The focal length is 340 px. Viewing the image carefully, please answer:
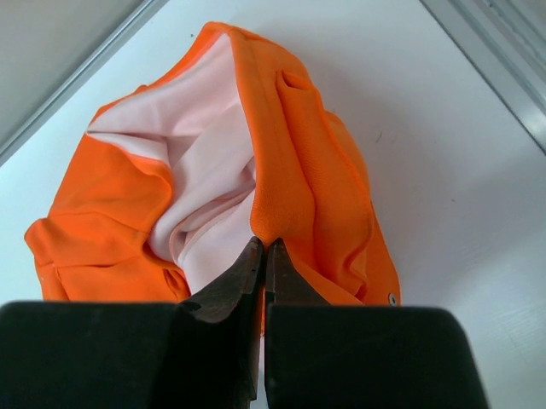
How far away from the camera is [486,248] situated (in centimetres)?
35.2

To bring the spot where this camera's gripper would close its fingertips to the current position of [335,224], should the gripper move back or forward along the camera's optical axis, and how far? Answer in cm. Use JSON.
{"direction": "forward", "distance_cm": 4.6}

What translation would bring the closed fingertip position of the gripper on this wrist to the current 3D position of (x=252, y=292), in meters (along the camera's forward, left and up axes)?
(-0.062, 0.001, -0.004)

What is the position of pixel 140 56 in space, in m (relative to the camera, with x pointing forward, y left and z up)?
(0.527, 0.223, 0.231)

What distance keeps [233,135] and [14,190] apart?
0.484 metres

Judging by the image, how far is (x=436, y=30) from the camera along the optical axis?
37.9cm

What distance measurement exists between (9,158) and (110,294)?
390mm

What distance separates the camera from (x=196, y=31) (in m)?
0.493

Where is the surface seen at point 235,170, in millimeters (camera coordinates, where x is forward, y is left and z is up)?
(372, 51, 35)

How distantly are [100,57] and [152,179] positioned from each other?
0.286m

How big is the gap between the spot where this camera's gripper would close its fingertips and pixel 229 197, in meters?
0.243

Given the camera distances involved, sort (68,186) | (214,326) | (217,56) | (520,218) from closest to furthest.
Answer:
(214,326)
(520,218)
(217,56)
(68,186)

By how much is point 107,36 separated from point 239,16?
25.0cm

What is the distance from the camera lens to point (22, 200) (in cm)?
60.5

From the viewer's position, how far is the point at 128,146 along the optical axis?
432 mm

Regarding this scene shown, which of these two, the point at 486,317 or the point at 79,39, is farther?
the point at 79,39

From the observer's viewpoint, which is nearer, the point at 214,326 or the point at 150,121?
the point at 214,326

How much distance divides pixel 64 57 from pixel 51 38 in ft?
0.134

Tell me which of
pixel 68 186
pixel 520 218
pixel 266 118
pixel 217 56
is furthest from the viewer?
pixel 68 186

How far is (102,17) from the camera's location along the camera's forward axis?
531mm

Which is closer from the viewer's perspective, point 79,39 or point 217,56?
point 217,56

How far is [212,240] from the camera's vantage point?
15.00 inches

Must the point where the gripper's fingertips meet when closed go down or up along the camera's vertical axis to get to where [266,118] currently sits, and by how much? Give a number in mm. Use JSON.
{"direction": "up", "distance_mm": 68}

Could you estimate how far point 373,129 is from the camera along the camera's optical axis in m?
0.399

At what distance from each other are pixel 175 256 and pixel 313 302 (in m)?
0.335

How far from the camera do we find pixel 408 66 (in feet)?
1.274

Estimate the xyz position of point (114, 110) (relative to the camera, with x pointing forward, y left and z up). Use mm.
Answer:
(437, 218, 121)
